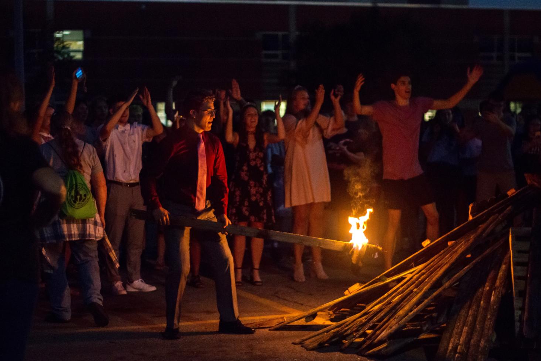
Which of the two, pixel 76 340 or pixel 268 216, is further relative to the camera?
pixel 268 216

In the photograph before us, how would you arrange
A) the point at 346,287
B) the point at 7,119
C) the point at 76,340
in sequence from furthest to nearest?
the point at 346,287 > the point at 76,340 > the point at 7,119

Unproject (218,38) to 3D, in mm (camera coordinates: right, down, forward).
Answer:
(-3233, -8750, 51521)

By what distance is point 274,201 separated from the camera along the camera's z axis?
12.3 metres

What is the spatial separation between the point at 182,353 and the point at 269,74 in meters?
45.5

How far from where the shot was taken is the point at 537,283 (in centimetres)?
602

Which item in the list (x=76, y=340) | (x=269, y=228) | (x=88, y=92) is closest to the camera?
(x=76, y=340)

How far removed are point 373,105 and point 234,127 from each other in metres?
2.99

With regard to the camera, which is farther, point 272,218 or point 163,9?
point 163,9

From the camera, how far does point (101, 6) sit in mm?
50180

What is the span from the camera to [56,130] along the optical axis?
7.67 m

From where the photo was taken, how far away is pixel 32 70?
3797 cm

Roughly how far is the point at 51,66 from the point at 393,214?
156 inches

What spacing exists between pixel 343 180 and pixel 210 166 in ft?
12.4

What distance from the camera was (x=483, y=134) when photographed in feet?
35.1

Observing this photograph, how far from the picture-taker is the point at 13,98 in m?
4.11

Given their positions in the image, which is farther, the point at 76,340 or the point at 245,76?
the point at 245,76

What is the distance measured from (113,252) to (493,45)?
50.7 metres

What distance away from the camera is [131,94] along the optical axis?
868 cm

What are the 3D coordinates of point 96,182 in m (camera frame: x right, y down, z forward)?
(-1.67, 0.02, 8.01)

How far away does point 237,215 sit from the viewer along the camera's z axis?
9540 mm

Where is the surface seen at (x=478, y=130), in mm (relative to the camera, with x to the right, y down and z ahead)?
(2698, -649, 10833)

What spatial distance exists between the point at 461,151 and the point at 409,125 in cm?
321
